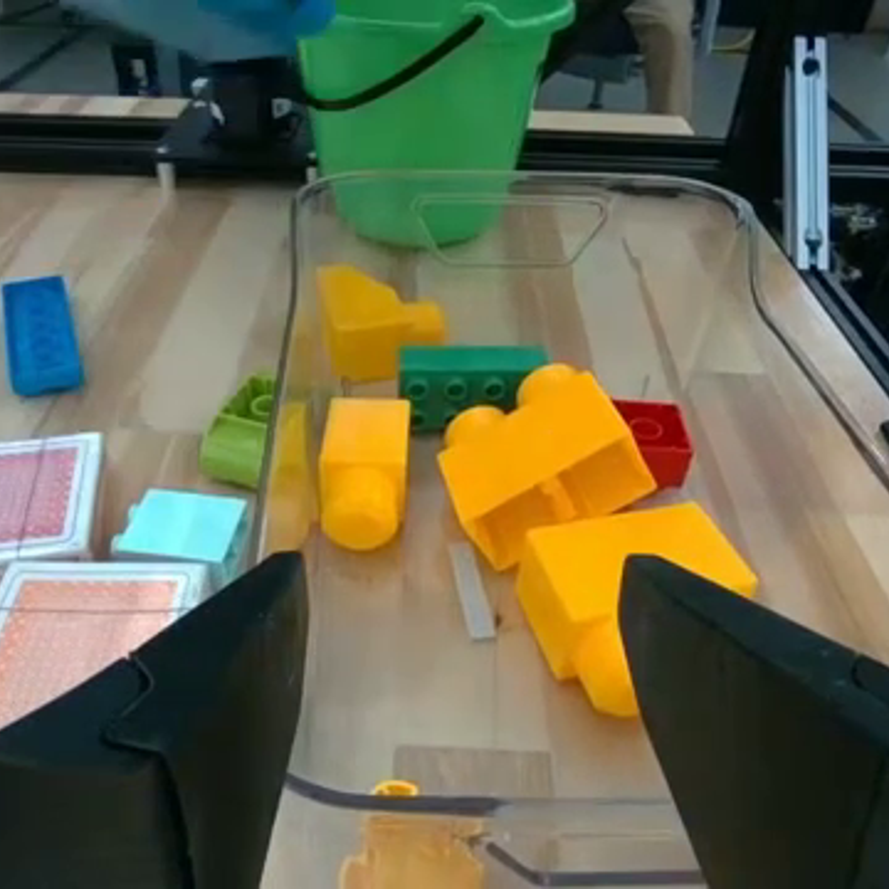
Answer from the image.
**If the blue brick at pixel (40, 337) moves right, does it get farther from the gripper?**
No.

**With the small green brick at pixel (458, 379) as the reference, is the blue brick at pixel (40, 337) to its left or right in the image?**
Left.

